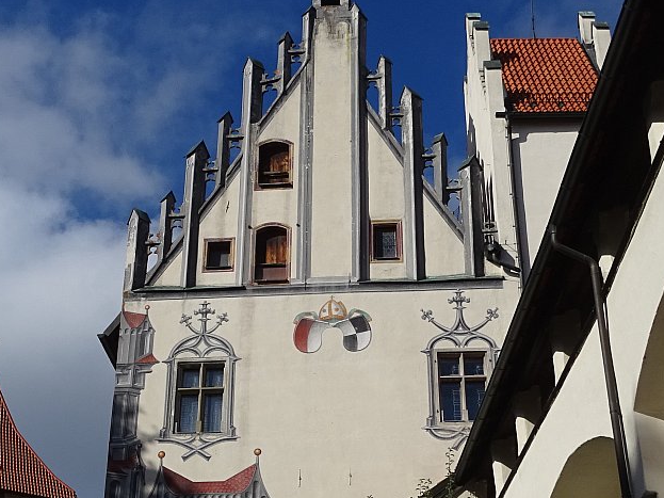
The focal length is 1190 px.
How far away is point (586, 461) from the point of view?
1034 centimetres

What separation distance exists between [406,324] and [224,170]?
4.55 metres

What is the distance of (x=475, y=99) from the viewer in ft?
72.4

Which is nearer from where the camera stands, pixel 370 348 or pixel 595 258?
pixel 595 258

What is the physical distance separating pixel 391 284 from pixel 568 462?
935 centimetres

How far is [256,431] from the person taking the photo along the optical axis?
18569 mm

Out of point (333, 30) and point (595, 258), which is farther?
point (333, 30)

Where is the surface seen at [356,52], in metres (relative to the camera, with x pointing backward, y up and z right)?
(-22.11, 3.60, 0.44)

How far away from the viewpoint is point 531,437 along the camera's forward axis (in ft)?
39.6

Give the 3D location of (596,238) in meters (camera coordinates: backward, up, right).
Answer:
(-10.21, 0.09, 2.23)

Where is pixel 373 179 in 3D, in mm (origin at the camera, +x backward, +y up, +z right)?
(-20843, 1200, 717)

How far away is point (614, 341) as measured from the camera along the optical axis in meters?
9.05

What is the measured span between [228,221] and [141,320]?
236cm

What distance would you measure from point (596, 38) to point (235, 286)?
308 inches

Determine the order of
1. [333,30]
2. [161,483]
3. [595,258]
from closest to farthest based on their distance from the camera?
[595,258]
[161,483]
[333,30]

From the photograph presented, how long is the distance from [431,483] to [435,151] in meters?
6.24

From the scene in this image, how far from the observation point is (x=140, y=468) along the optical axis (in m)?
18.4

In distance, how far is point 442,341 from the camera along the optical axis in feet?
62.7

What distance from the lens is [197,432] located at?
18.7 metres

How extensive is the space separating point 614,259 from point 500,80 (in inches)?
425

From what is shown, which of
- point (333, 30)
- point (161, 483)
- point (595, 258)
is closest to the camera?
point (595, 258)

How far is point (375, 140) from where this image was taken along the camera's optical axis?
69.9ft
